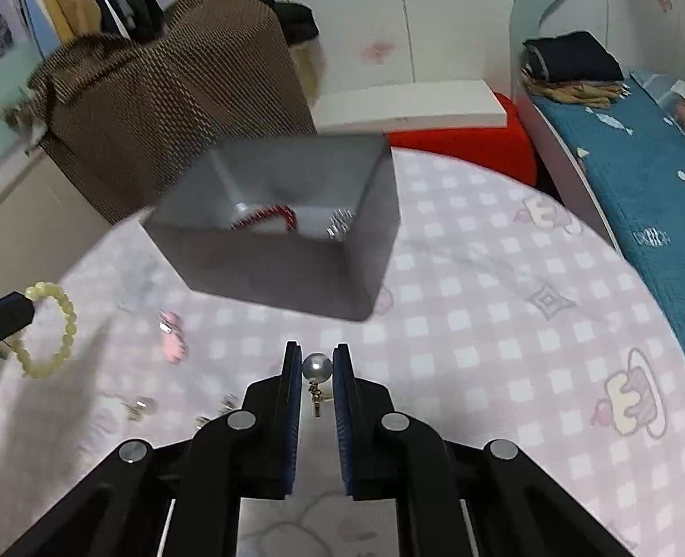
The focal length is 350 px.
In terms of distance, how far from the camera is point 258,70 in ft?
2.31

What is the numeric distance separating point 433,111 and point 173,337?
1005 millimetres

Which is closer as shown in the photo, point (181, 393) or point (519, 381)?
point (519, 381)

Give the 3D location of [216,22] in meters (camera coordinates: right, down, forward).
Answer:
(-0.263, -0.553, 0.580)

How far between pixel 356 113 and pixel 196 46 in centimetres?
62.3

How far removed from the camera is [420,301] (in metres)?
0.20

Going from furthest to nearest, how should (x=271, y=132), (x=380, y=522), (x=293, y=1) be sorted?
(x=293, y=1) > (x=271, y=132) > (x=380, y=522)

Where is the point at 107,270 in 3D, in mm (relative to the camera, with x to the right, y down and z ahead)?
(-228, -6, 289)

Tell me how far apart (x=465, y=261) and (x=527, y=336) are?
63mm

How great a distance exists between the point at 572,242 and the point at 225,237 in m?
0.22

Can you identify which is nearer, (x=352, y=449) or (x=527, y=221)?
(x=352, y=449)

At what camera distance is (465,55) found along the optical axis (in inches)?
40.43

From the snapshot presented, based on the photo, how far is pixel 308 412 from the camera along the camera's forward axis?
0.572 feet

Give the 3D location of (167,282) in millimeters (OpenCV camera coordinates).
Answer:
(-139, 4, 258)

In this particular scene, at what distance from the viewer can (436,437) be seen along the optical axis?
74 millimetres

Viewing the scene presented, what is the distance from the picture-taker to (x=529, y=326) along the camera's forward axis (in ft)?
0.58

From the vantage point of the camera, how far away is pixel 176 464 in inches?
2.63

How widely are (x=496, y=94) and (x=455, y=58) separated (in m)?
0.20

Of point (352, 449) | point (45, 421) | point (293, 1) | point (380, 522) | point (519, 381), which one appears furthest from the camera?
point (293, 1)

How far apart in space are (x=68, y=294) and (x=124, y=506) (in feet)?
1.09

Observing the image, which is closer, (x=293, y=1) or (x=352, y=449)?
(x=352, y=449)

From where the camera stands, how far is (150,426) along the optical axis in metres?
0.18

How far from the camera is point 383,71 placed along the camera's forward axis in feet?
3.70
